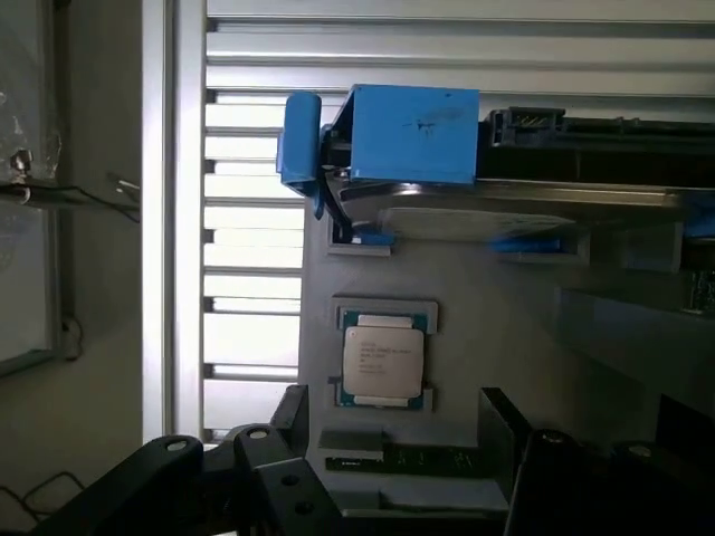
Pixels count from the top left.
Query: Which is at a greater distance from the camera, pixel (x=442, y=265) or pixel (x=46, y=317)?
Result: pixel (x=46, y=317)
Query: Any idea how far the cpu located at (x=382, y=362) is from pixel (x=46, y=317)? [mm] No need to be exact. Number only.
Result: 1067
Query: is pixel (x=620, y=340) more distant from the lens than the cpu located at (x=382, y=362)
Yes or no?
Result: no
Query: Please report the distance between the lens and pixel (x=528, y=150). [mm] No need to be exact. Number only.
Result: 94
